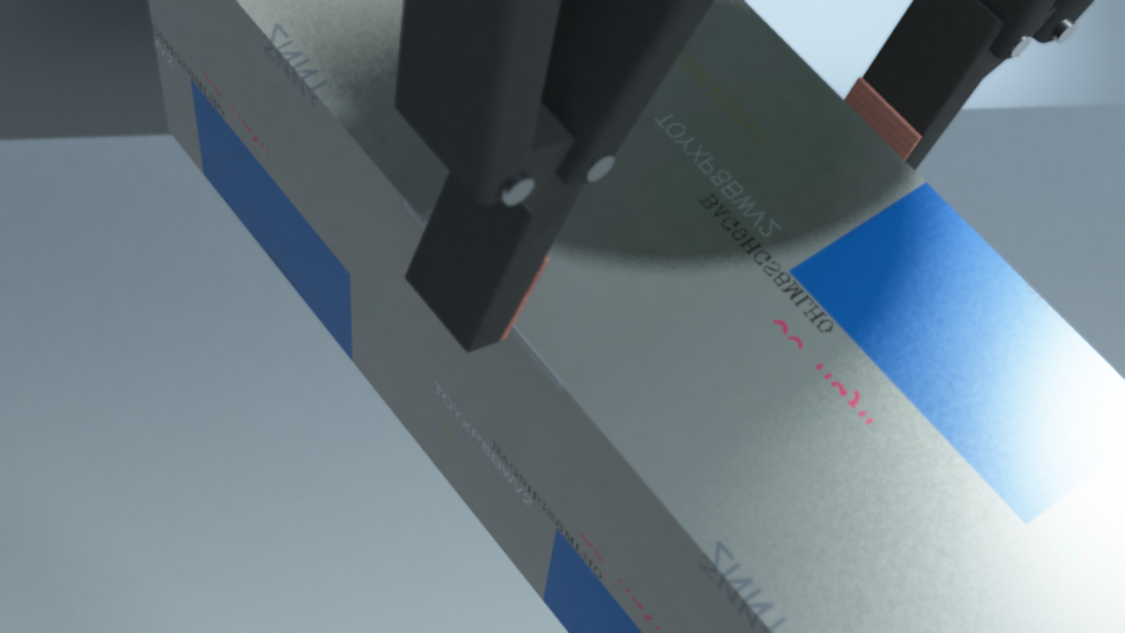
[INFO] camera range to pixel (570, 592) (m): 0.320
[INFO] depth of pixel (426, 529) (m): 0.993
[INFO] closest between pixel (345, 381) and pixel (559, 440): pixel (559, 440)
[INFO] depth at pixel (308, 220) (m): 0.334
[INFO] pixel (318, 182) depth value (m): 0.319
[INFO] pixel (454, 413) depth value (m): 0.322
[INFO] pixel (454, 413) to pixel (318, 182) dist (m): 0.045
